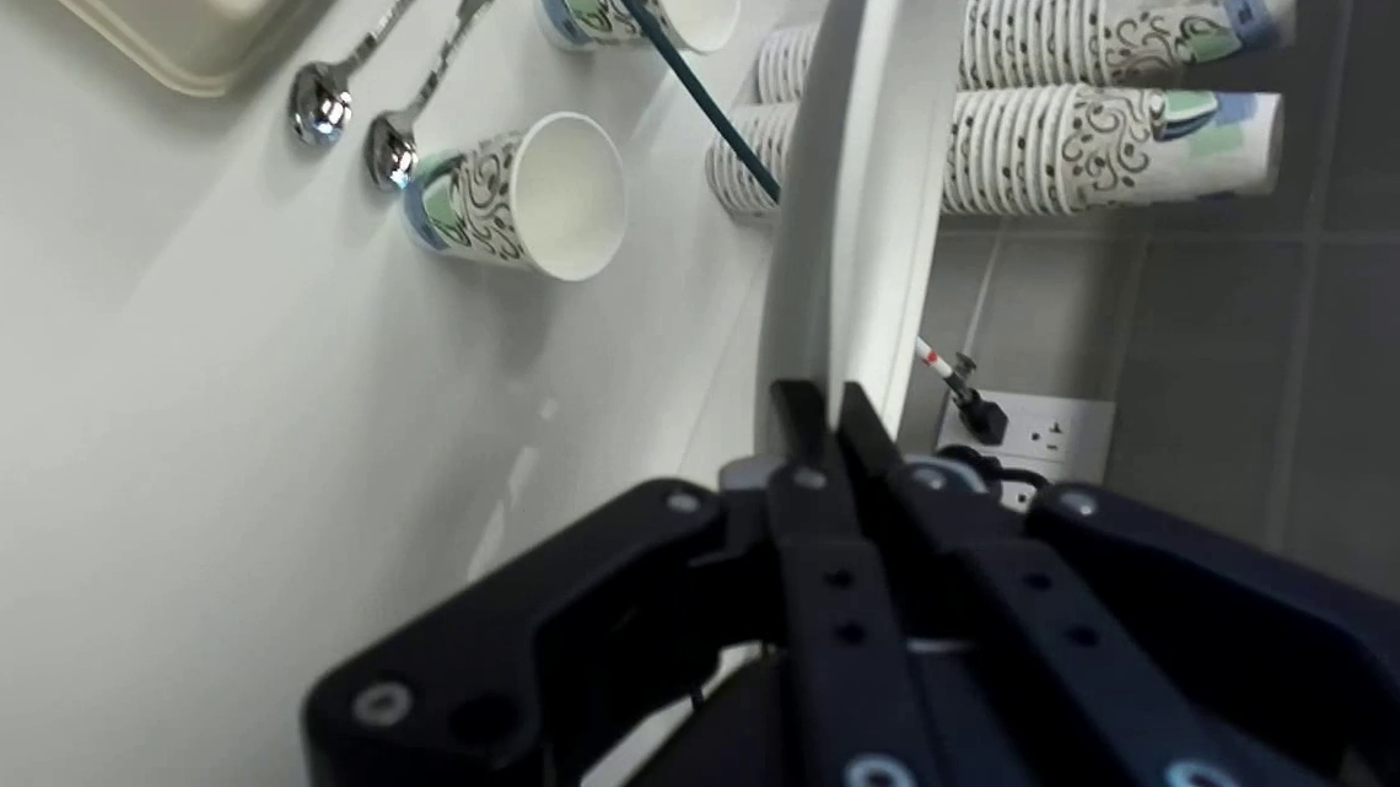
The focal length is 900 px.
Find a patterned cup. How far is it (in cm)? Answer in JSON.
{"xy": [513, 205], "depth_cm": 44.2}
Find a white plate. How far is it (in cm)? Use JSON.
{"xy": [830, 220], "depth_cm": 16.3}
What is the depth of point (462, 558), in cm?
58.3
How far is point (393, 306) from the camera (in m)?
0.521
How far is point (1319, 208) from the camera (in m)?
0.619
